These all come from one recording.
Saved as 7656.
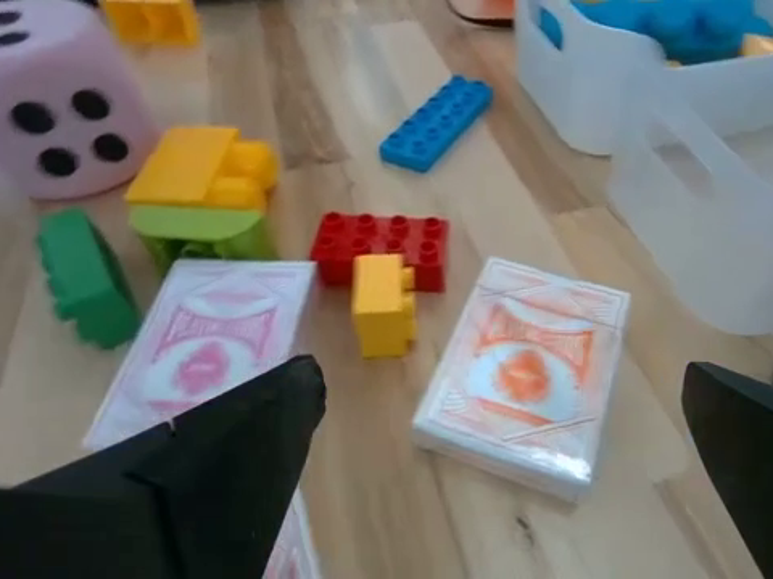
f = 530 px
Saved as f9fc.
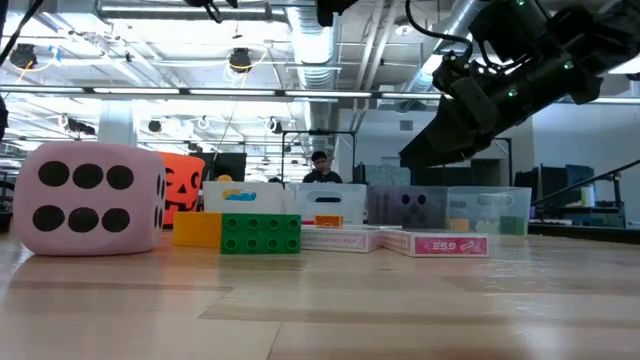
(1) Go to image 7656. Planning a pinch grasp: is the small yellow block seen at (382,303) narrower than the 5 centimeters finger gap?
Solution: yes
